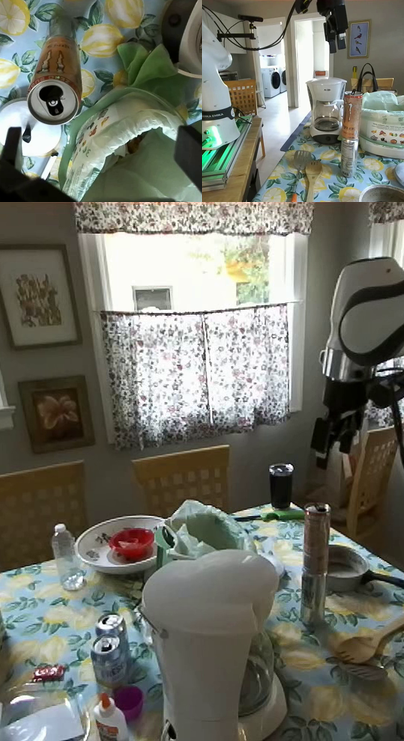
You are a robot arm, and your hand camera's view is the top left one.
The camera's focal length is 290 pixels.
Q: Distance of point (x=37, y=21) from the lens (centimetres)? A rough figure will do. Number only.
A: 55
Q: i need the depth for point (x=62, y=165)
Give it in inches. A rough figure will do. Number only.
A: 24
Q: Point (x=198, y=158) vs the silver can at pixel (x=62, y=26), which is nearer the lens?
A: point (x=198, y=158)
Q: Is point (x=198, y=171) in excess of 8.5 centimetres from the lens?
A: yes
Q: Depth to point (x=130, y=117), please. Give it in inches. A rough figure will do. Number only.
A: 18
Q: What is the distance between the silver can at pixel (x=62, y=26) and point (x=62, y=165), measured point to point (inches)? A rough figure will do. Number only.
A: 11
